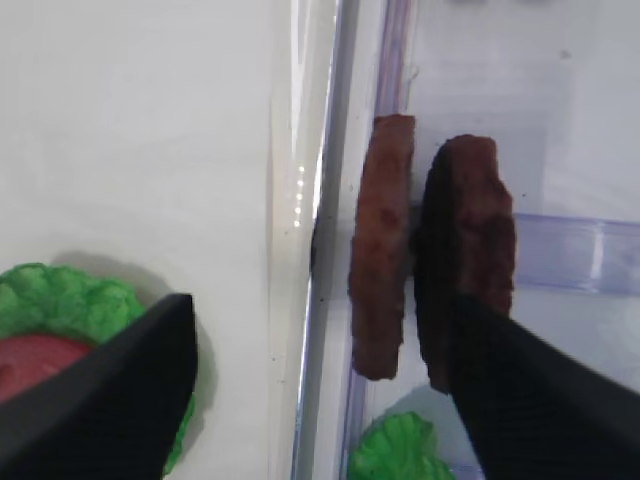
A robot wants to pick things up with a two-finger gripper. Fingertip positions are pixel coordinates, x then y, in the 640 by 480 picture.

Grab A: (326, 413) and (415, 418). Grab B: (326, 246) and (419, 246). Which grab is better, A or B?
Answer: B

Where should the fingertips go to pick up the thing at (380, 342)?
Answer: [[314, 241], [432, 250]]

